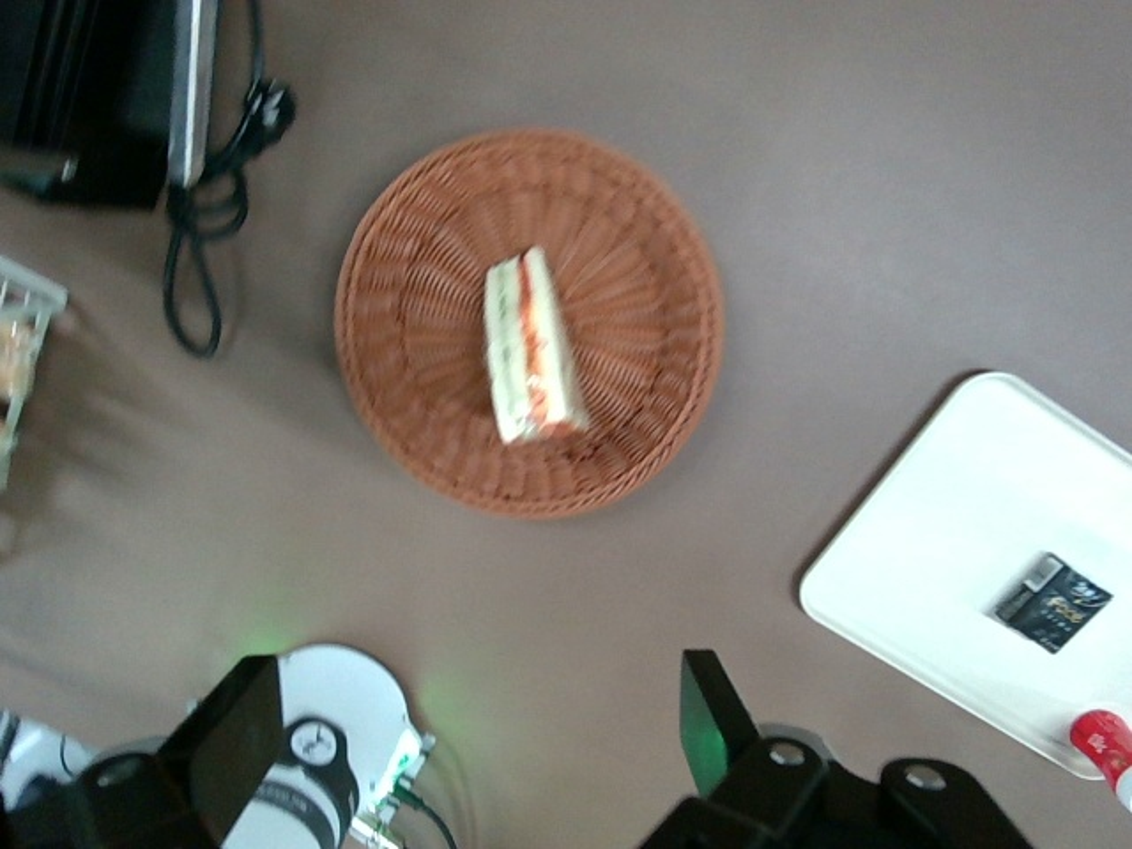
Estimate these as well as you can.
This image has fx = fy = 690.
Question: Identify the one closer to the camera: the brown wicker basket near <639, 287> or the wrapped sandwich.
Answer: wrapped sandwich

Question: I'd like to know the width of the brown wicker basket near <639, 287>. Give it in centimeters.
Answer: 29.2

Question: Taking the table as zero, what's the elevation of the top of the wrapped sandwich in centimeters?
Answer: 12.6

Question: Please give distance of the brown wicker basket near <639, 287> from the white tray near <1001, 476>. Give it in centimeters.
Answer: 35.3

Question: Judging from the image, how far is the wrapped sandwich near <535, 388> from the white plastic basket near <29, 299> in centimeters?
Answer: 45.4

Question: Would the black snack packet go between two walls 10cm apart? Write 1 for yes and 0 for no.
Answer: 1

